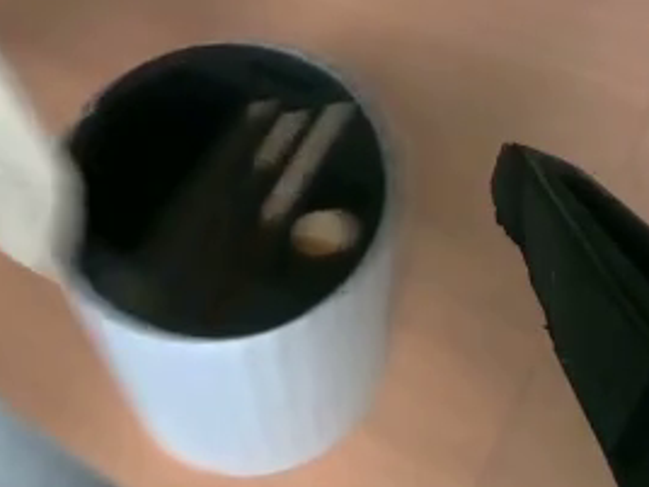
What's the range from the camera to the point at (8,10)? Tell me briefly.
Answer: Depth: 0.671 m.
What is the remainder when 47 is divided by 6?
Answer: The remainder is 5.
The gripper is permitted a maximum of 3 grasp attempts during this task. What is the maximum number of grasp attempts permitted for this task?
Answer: A maximum of 3 grasp attempts is permitted.
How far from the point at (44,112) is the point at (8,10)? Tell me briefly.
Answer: Around 0.137 m, point to point.
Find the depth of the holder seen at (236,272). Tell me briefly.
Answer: About 0.322 m.
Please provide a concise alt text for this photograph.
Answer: A whitish cylindrical container with a dark interior stands on a brownish surface beside a black gripper finger.
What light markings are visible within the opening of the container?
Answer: Several pale, slanted streaks and a rounded pale spot are visible against the dark interior.
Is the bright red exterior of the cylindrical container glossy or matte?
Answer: The exterior is whitish, not red.
